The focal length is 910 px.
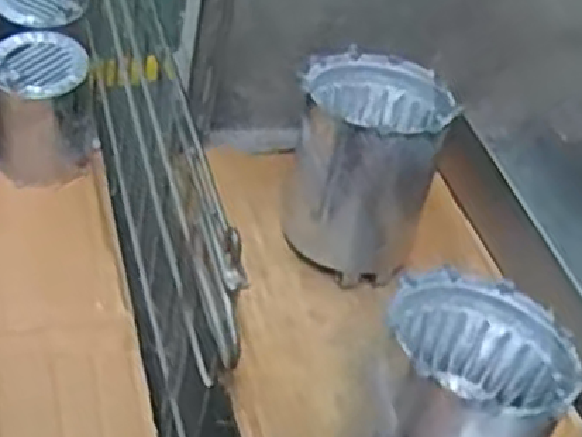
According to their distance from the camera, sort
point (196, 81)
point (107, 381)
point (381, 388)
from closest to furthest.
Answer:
point (381, 388) < point (196, 81) < point (107, 381)

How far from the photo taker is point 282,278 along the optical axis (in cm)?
61.3

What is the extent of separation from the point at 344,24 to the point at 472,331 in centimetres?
26.5

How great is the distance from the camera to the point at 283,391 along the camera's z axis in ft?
1.796

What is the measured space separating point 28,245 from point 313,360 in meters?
0.309

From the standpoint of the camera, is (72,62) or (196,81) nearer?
(196,81)

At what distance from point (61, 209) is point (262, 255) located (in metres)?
0.258

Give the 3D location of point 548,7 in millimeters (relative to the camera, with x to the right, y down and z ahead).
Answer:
(192, -159, 710)

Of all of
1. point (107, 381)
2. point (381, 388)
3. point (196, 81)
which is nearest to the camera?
point (381, 388)

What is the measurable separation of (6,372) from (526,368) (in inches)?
15.95

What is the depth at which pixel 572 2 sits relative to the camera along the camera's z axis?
71.2 cm

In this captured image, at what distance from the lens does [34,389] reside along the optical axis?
70.4cm

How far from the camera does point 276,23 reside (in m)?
0.650

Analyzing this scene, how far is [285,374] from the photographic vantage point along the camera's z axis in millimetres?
556

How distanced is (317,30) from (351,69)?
7.3cm

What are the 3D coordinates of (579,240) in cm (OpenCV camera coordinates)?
(17.9, 1.3, 60.3)

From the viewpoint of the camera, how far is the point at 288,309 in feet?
1.948

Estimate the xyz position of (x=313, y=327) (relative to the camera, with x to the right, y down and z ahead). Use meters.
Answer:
(0.013, 0.069, 0.592)

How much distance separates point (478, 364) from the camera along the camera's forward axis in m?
0.519

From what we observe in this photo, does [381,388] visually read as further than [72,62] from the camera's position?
No

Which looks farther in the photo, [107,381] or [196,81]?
[107,381]

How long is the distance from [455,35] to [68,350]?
15.22 inches

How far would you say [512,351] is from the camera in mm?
501
